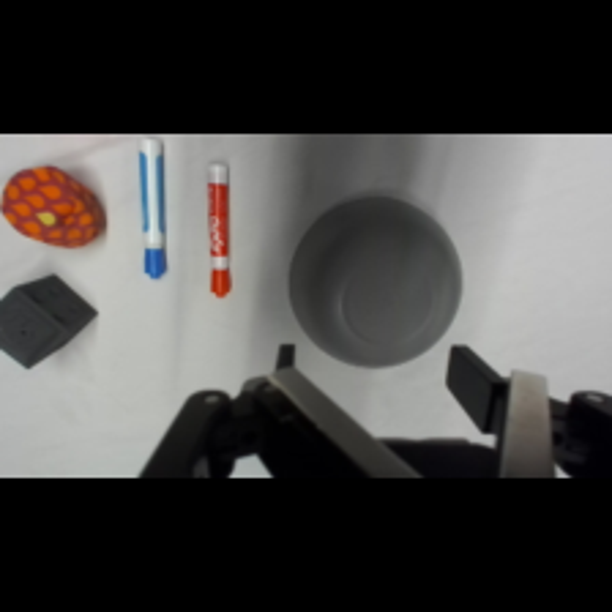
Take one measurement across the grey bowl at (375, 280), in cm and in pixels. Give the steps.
Actual span ≈ 16.0 cm
Edges: (315, 222), (435, 342)
Span in the image = √((435 − 315)² + (342 − 222)²) = 170 px
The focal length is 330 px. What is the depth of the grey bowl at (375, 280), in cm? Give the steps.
Depth = focal length × actual span ÷ span in the image = 330 × 16.0 ÷ 170 = 31.1 cm
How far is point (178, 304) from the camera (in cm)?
34.1
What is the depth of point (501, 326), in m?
0.371
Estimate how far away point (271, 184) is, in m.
0.313
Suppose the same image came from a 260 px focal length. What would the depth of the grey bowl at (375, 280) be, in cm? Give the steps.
Depth = focal length × actual span ÷ span in the image = 260 × 16.0 ÷ 170 = 24.5 cm
